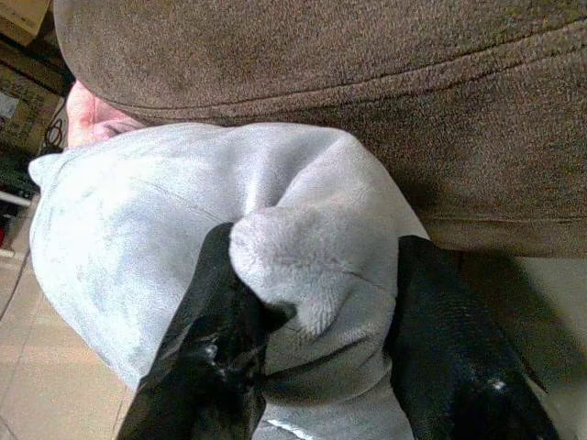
Q: Could you estimate how far point 426,352 is from the camera? Round it. Say it as you would aloud.
A: six centimetres
Q: What's the depth of point 124,152 in this frame? Round it. Say it as you would aloud.
A: sixteen centimetres
Q: Less than 10 centimetres between the lens and point 421,335? Return a boolean.
A: true
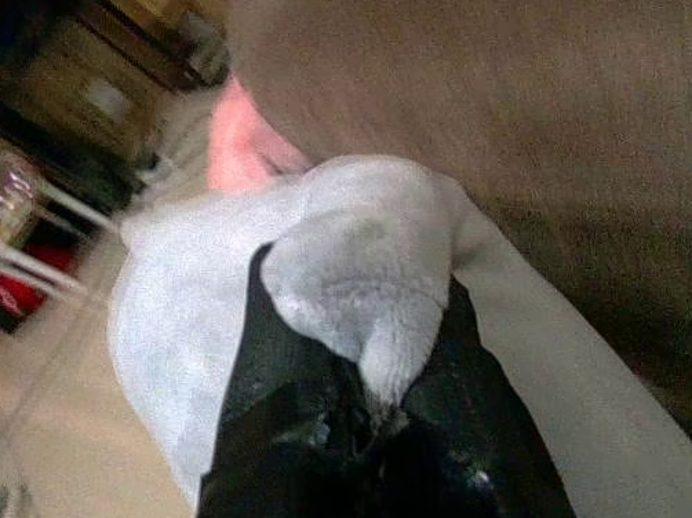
Q: Could you estimate how far point 225,265 is from the camera? Round it. Say it as you would aloud.
A: twelve centimetres
Q: What's the depth of point 408,171 in this frame? Round it. Say it as you would aloud.
A: eight centimetres
Q: Less than 3 centimetres between the lens and point 328,273? Return a boolean.
A: false
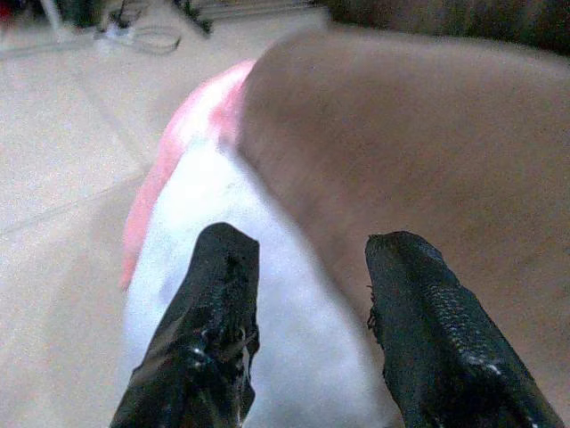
Q: Could you estimate how far point 130,256 is from the camera? Round it. Say it as you would aloud.
A: sixty-three centimetres
Q: What's the depth of point 136,154 in this frame? Round it. Say it as you would aloud.
A: ninety-one centimetres
Q: Less than 200 centimetres between the lens and point 44,130? Return a boolean.
A: true
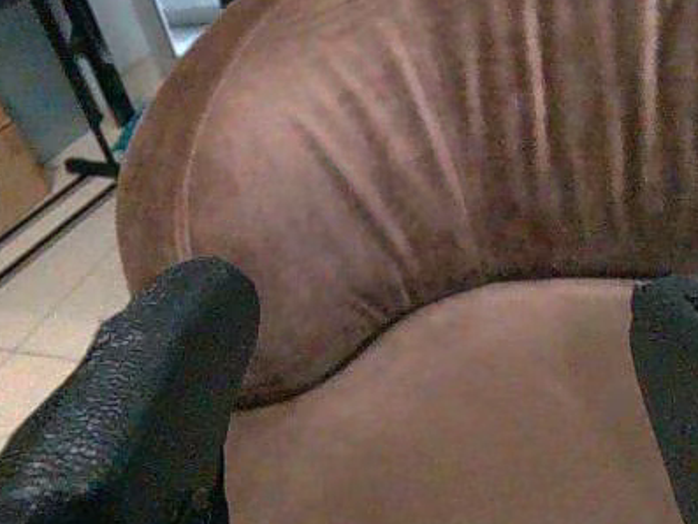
Q: Could you estimate how far point 334,322 is from the camera? Round it. Say it as you would aloud.
A: sixty-six centimetres
Q: What's the depth of point 688,167 in this frame? Round it. Say it as you would aloud.
A: sixty-one centimetres
Q: Less than 110 centimetres between the lens and point 442,245? Return a boolean.
A: true
